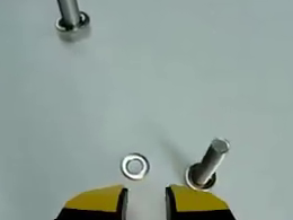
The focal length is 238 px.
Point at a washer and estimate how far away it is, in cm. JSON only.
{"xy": [135, 167], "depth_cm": 15.4}
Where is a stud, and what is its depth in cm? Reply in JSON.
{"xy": [206, 164], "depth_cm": 11.2}
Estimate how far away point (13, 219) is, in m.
0.127
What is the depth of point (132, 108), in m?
0.184
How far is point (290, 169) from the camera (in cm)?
14.2
